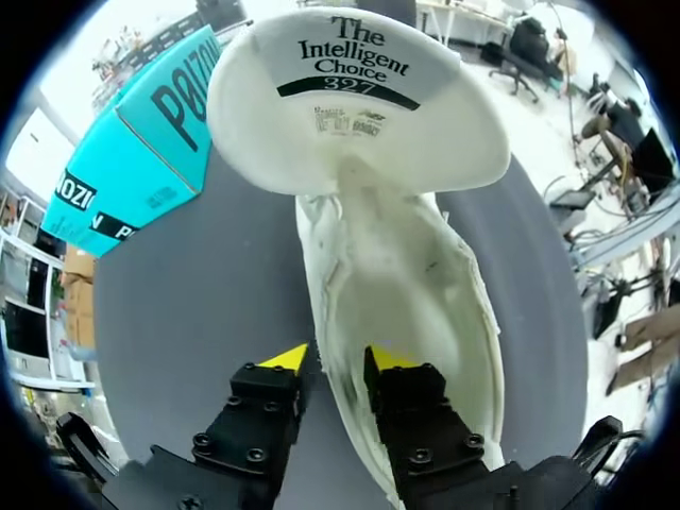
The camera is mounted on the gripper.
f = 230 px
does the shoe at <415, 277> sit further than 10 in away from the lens no
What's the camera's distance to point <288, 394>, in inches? 3.1
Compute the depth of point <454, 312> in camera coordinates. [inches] 5.8
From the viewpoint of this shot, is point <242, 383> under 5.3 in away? yes
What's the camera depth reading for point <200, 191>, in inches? 8.7
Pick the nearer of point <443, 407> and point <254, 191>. point <443, 407>
